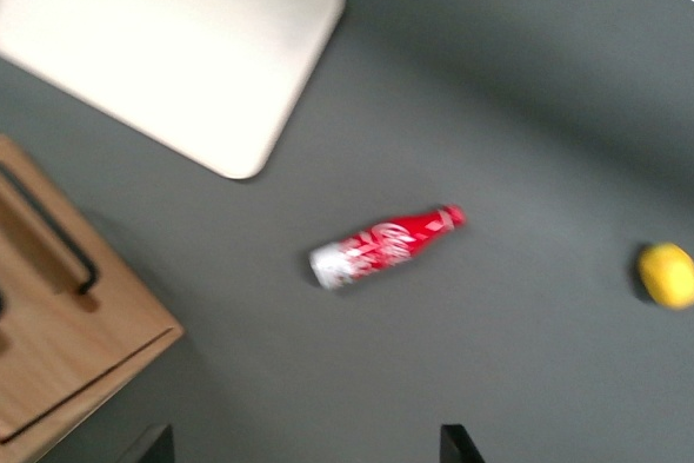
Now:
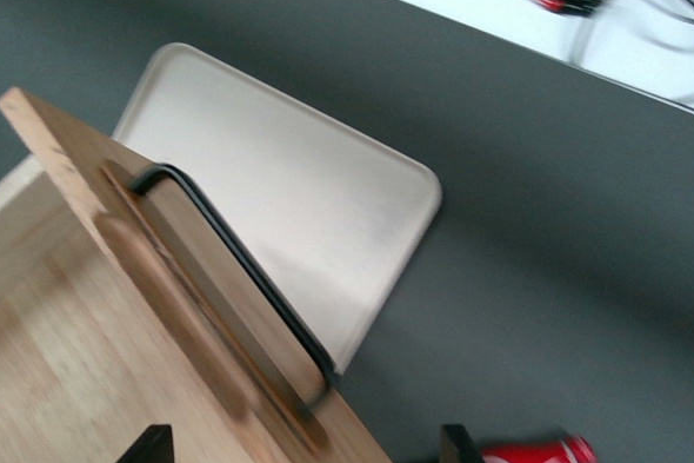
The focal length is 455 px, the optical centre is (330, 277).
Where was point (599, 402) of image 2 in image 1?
[469, 179]
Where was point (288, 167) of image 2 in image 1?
out of view
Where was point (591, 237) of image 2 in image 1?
[466, 38]
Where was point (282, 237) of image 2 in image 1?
[198, 44]
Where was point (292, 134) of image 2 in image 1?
out of view
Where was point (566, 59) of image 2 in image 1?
out of view
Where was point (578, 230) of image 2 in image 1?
[456, 32]
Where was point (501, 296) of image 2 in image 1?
[394, 93]
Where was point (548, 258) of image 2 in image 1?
[432, 58]
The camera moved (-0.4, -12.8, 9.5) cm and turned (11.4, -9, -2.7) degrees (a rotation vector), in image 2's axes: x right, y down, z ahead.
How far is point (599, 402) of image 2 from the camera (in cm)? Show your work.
Same point in image 1: (469, 179)
Lens distortion: small
With the camera's turn undone = (469, 179) rotated by (-11.4, 9, 2.7) degrees = (550, 277)
Parallax in y = 277 - 402 = -125 px
Pixels from centre = 277 - 277 = 0 px
Depth = (focal length * move down - pixels from centre * move ahead) / parallax = (455 * (-12.8) - 0 * 9.5) / (-125) = (-5824 - 0) / (-125) = -5824 / (-125) = 46.6 cm
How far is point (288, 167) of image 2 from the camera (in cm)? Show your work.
Same point in image 1: out of view, so can't triangulate
Depth by eye ≈ 52.2 cm
